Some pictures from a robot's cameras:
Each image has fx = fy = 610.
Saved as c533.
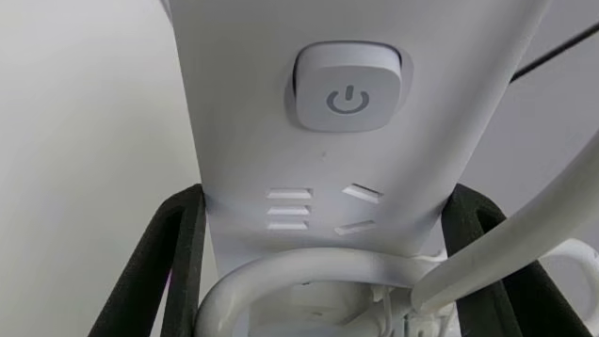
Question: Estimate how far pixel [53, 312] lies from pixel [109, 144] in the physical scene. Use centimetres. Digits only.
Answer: 13.0

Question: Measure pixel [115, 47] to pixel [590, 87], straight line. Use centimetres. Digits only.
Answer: 37.6

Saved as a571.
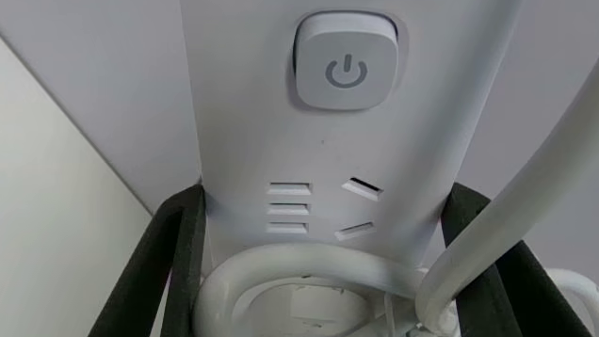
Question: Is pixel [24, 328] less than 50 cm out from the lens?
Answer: yes

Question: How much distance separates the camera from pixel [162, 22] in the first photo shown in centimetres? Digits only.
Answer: 50.9

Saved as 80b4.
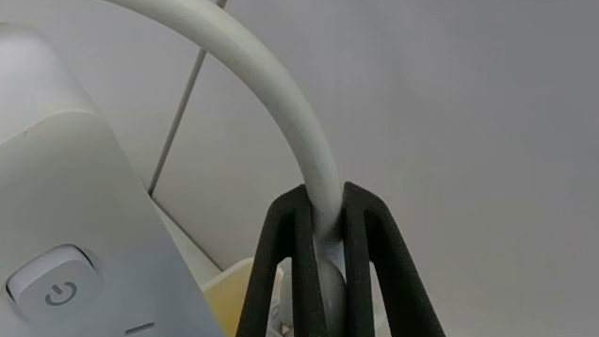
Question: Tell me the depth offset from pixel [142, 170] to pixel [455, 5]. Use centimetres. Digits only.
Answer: -17.8

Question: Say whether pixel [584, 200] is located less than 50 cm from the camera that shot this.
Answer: yes

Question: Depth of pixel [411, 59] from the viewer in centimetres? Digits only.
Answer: 21.5

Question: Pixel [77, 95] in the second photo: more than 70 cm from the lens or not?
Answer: no

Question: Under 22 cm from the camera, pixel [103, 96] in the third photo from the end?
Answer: no

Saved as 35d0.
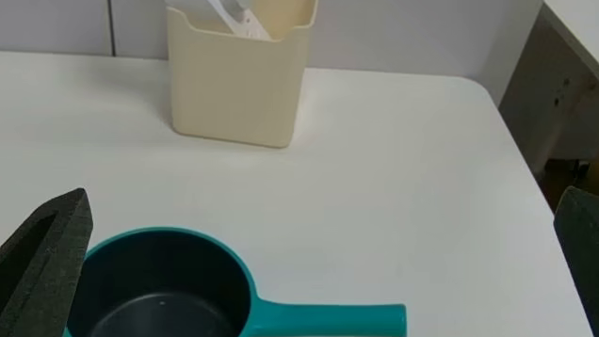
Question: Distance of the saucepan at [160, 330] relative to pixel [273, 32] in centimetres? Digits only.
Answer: 31.0

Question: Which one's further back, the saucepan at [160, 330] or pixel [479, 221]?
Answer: pixel [479, 221]

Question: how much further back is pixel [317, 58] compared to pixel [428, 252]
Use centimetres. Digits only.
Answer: 18.9

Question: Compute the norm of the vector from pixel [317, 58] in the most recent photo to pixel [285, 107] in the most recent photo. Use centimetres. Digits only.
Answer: 15.9

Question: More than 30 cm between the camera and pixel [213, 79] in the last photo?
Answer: yes

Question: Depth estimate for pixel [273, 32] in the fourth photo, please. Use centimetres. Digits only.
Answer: 58.5

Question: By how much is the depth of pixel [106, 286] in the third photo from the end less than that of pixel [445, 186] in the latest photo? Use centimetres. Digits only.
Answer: 13.7

